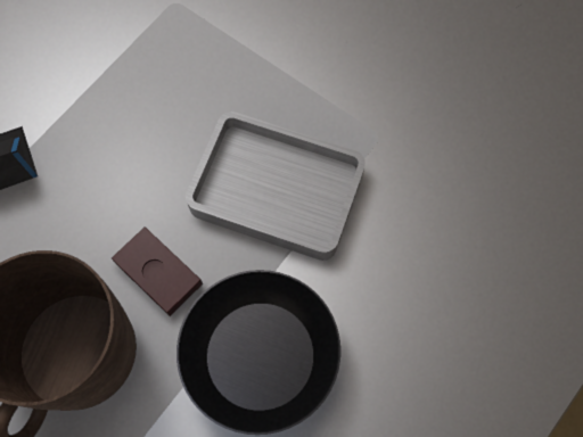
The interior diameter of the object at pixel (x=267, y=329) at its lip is 11.2 cm.
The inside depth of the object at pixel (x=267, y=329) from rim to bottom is 2.8 cm.
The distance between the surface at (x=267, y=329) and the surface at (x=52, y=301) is 16.4 cm.
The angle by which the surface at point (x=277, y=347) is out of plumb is 90°.
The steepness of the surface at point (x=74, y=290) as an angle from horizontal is 84°.
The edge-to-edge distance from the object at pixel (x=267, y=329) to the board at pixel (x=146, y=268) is 2.0 cm.
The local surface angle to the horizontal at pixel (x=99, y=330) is 0°.
